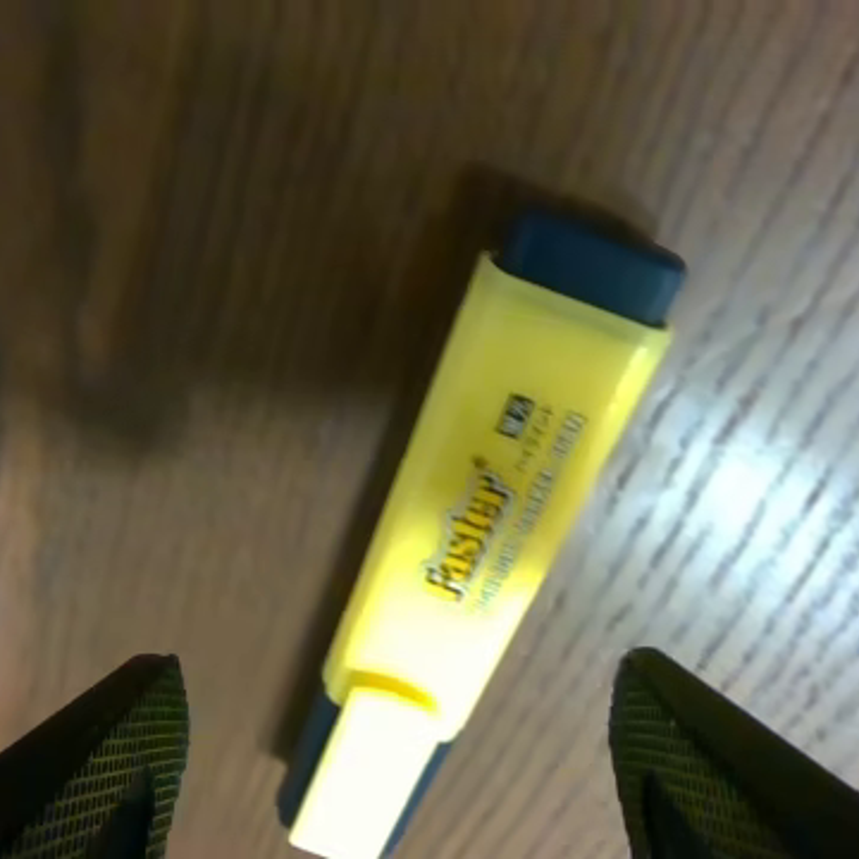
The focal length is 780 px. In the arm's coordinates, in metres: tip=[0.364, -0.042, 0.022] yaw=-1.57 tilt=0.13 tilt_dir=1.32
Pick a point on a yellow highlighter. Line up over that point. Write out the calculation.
Yellow highlighter: at (499, 511)
Spot straight below the gripper: (408, 612)
Offset right in the picture ≈ 0.013 m
Offset up in the picture ≈ 0.018 m
Picture right, in the arm's axes = (cos(yaw), sin(yaw)) = (cos(-1.57), sin(-1.57)) = (0.001, -1.000)
Picture up, in the arm's axes = (-sin(yaw), cos(yaw)) = (1.000, 0.001)
Move = offset right × picture right + offset up × picture up = 0.013 × (0.001, -1.000) + 0.018 × (1.000, 0.001) = (0.018, -0.013) m
New position = tip + move = (0.364, -0.042) + (0.018, -0.013) = (0.382, -0.055) m
Length of the move = √(0.018² + (-0.013)²) = 0.022 m
Lined up before moving (within 0.02 m)? 0.022 ≥ 0.02, so no
